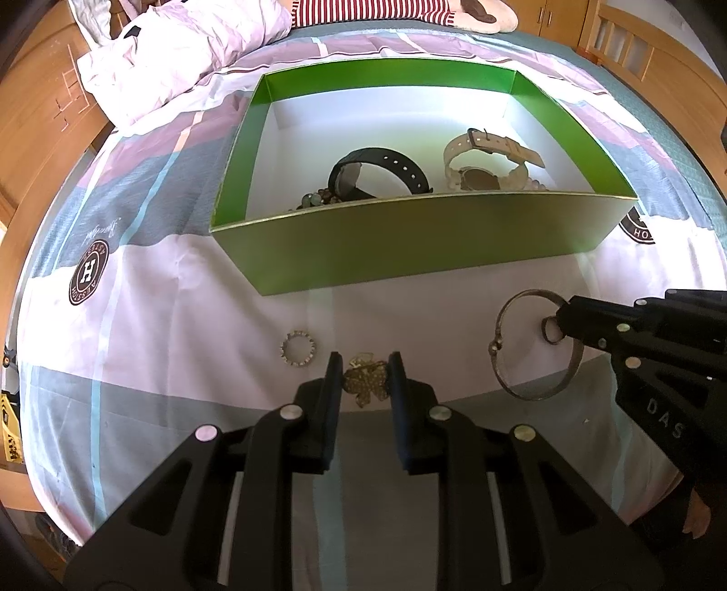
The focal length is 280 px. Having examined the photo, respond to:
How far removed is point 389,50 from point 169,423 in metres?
0.62

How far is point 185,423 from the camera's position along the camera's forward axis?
137 millimetres

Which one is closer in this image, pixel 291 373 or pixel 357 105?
pixel 291 373

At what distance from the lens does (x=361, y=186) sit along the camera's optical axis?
0.708 ft

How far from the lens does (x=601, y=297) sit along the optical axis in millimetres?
166

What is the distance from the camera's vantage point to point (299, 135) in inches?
10.00

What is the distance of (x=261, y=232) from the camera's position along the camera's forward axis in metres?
0.12

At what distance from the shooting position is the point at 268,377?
152 mm

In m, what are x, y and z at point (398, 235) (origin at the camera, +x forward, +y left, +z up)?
(0.137, -0.017, 0.027)

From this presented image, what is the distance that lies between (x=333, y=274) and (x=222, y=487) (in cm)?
12.7

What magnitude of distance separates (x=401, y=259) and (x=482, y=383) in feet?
0.29

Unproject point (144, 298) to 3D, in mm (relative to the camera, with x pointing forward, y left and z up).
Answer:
(177, 179, -7)

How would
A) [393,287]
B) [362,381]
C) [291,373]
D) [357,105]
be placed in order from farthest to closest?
[357,105] > [393,287] > [291,373] > [362,381]

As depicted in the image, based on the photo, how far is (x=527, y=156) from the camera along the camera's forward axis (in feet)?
0.51

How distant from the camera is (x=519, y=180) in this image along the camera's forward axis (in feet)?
0.59

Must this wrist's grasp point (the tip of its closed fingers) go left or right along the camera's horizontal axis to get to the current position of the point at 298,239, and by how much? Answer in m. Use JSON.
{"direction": "left", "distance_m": 0.030}

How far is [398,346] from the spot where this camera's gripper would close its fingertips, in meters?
0.04

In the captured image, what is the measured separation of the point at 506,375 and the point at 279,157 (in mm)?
259

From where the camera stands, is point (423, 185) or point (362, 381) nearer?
point (362, 381)

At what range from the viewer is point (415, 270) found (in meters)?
0.17

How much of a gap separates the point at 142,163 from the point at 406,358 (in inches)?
16.21

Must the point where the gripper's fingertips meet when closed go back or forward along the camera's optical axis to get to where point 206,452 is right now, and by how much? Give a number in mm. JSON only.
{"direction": "back", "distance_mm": 74}

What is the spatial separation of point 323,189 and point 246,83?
35.1 cm

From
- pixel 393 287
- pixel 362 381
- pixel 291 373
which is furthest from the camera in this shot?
pixel 393 287

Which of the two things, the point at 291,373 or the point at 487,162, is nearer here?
the point at 291,373

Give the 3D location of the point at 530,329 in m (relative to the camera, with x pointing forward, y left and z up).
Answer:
(0.159, -0.110, -0.027)

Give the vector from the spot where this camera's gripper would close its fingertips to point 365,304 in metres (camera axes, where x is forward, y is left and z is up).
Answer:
(0.040, -0.002, 0.026)
